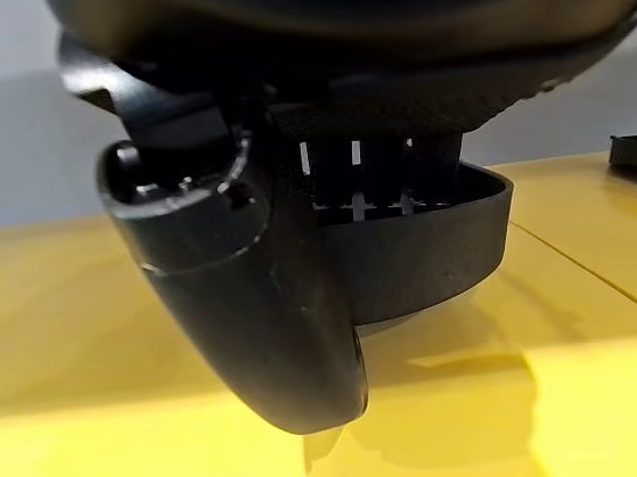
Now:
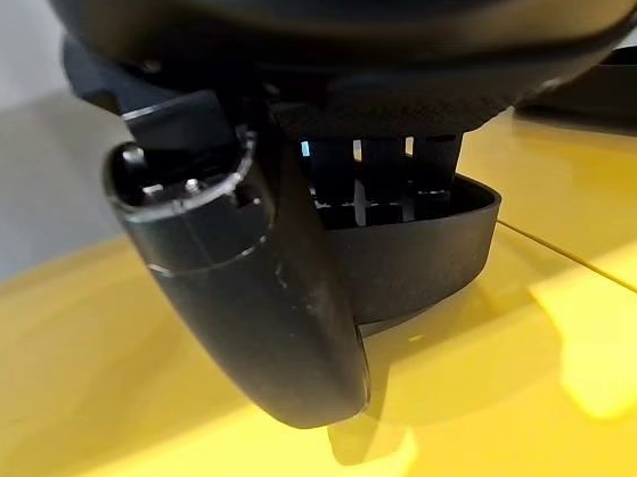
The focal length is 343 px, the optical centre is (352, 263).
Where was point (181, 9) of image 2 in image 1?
on the gripper
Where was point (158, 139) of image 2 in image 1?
on the gripper
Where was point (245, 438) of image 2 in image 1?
hidden
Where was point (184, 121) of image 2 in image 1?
on the gripper
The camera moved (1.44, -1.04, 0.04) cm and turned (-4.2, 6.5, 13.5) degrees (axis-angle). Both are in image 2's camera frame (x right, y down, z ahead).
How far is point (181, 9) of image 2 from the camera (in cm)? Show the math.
In image 1: it moves with the camera, so can't triangulate
Depth: about 3.8 cm
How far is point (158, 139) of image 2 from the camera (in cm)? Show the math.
In image 1: it moves with the camera, so can't triangulate
Depth: about 5.0 cm
